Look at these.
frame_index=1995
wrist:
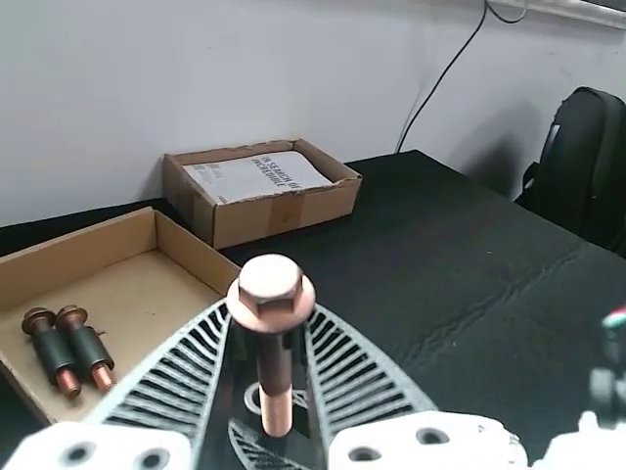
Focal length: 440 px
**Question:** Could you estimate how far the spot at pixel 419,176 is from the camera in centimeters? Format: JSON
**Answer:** {"answer_cm": 74.7}

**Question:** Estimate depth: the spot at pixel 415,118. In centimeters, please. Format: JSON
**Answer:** {"answer_cm": 76.4}

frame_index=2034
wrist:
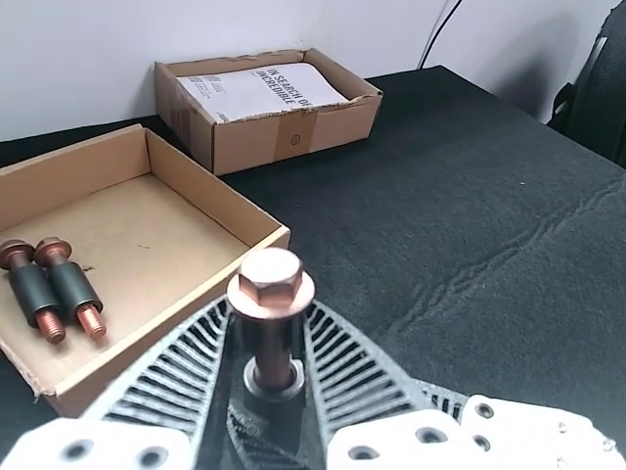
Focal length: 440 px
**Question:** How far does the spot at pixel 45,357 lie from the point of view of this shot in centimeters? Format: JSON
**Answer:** {"answer_cm": 23.2}

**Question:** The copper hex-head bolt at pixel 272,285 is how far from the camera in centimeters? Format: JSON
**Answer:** {"answer_cm": 10.2}

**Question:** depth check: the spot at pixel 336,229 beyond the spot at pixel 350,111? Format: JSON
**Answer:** {"answer": false}

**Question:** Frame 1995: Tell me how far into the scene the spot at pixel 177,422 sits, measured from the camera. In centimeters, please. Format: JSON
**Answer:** {"answer_cm": 8.2}

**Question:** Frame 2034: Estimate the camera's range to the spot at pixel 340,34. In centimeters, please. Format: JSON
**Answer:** {"answer_cm": 53.7}

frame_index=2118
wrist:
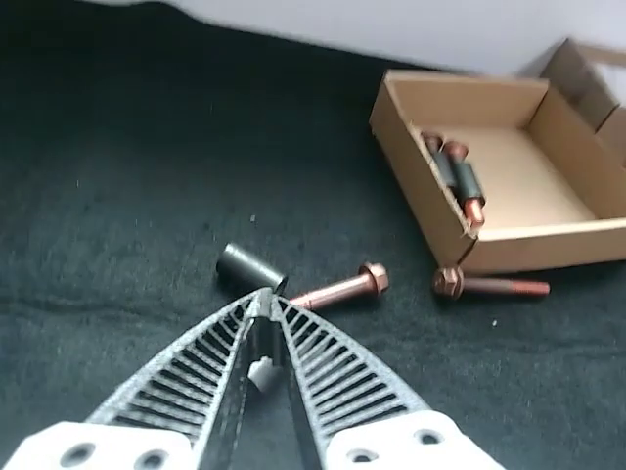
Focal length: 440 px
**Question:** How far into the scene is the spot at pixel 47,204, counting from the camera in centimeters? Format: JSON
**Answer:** {"answer_cm": 24.3}

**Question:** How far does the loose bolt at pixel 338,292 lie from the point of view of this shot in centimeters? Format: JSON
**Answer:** {"answer_cm": 24.2}

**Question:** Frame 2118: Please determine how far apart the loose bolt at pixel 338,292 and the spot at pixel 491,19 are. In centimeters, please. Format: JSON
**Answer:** {"answer_cm": 32.3}

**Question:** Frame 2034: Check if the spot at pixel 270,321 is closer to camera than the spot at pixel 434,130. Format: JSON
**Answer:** {"answer": true}

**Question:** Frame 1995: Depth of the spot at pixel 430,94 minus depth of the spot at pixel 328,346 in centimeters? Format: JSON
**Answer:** {"answer_cm": 65.4}

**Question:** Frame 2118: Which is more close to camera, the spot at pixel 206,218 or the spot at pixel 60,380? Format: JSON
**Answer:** {"answer": "spot at pixel 60,380"}

